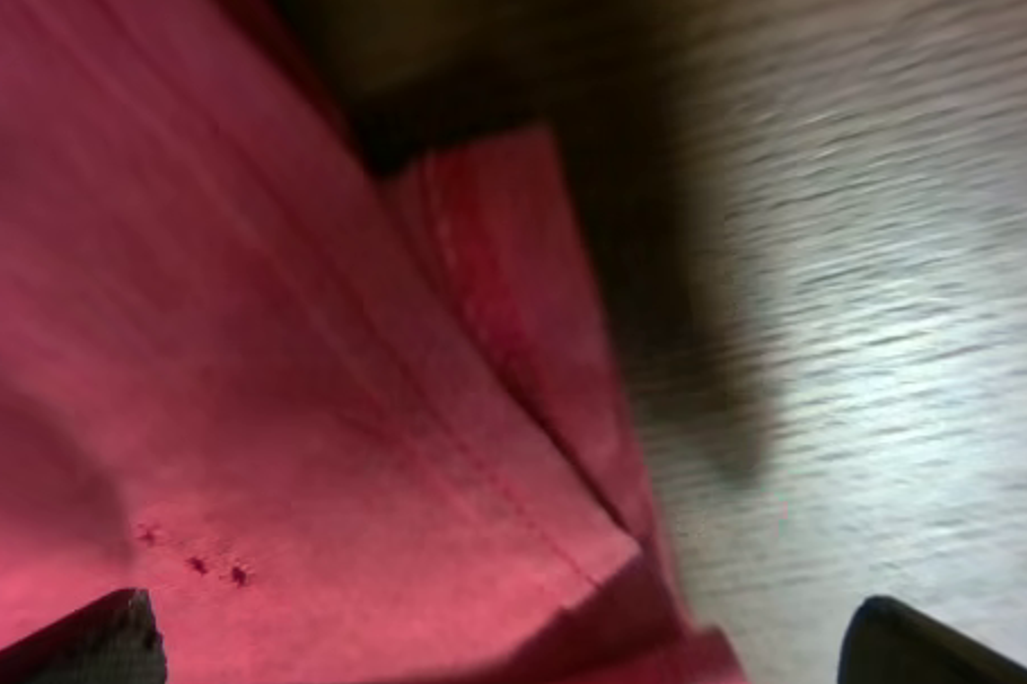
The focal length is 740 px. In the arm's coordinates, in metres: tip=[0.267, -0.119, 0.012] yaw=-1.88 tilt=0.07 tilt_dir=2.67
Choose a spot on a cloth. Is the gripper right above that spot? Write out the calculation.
Cloth: pixel (199, 369)
Where the gripper would land: (501, 571)
Gap right in the picture ~ -0.038 m
Gap up in the picture ~ 0.031 m
Picture right, in the arm's axes = (cos(yaw), sin(yaw)) = (cos(-1.88), sin(-1.88)) = (-0.304, -0.953)
Picture up, in the arm's axes = (-sin(yaw), cos(yaw)) = (0.953, -0.304)
Move = gap right * picture right + gap up * picture up = -0.038 * (-0.304, -0.953) + 0.031 * (0.953, -0.304) = (0.041, 0.027) m
Goal = tip + move = (0.267, -0.119) + (0.041, 0.027) = (0.308, -0.092) m
Length of the move = sqrt(0.041**2 + 0.027**2) = 0.049 m
Lined up (within 0.02 m)? 0.049 >= 0.02, so no
